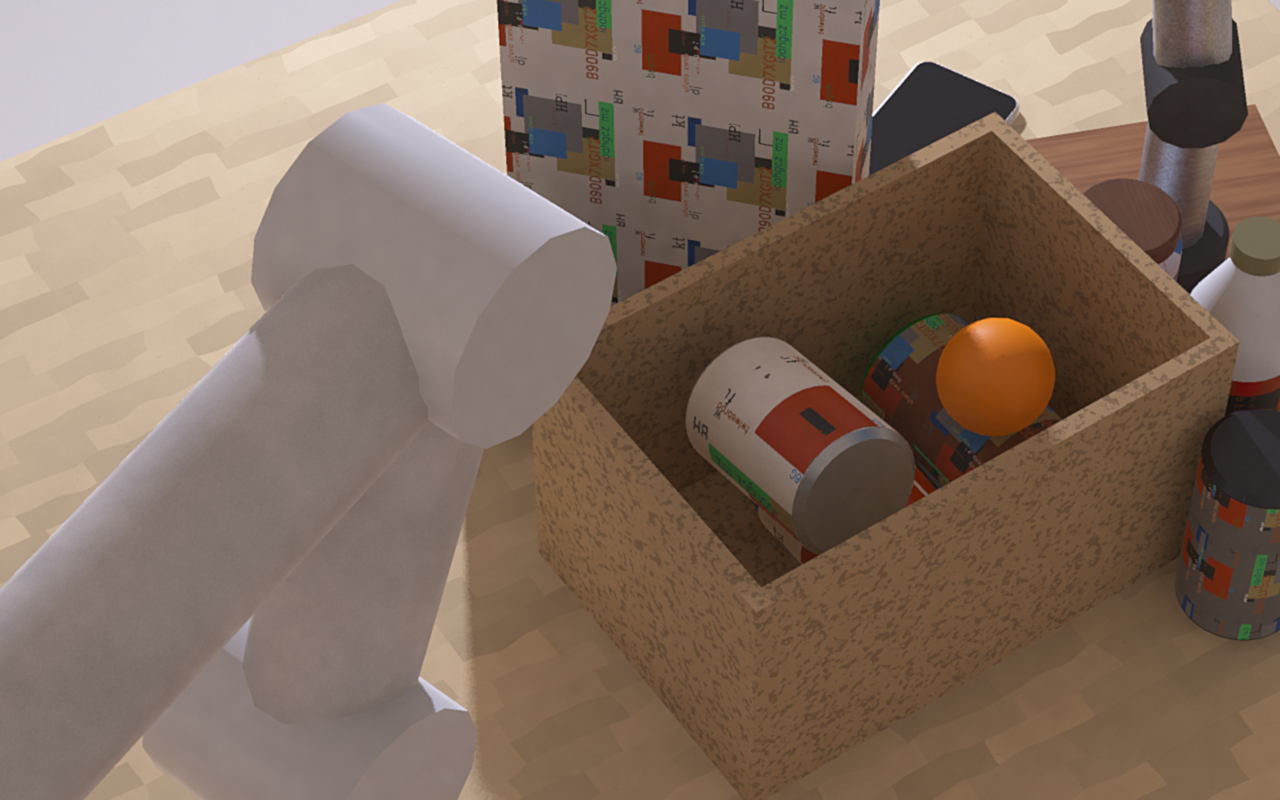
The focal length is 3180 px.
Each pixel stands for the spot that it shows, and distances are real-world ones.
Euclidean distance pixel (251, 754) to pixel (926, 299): 2 ft
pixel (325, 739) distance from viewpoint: 5 ft
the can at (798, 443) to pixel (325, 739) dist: 1 ft
